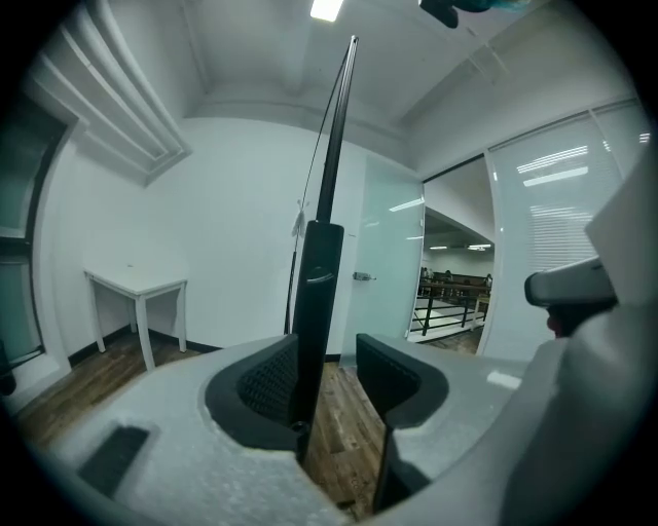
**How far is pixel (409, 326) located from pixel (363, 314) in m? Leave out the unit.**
0.72

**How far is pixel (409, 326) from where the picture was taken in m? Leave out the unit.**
1.75

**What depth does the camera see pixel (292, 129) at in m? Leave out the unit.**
1.39

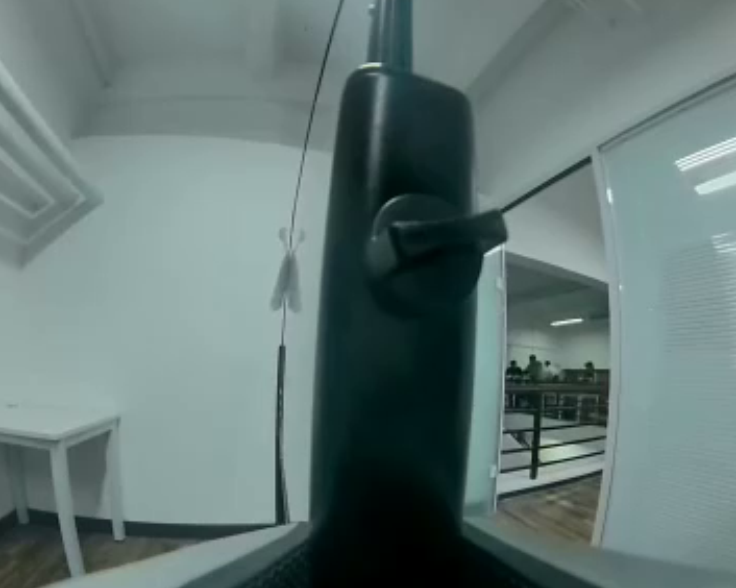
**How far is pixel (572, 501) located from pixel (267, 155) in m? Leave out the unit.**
3.54

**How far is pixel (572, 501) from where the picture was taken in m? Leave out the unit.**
1.95

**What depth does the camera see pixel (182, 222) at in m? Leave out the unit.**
1.83

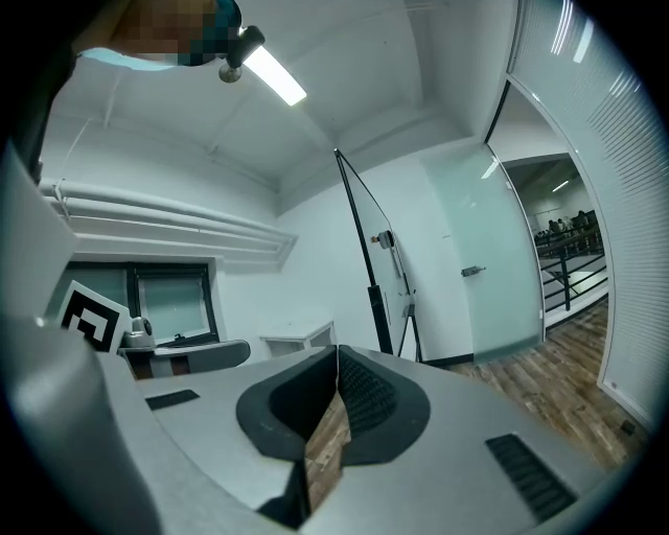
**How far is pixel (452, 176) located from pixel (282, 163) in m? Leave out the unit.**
2.49

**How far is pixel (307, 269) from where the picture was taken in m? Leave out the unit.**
2.27

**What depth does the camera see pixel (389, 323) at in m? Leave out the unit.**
0.50

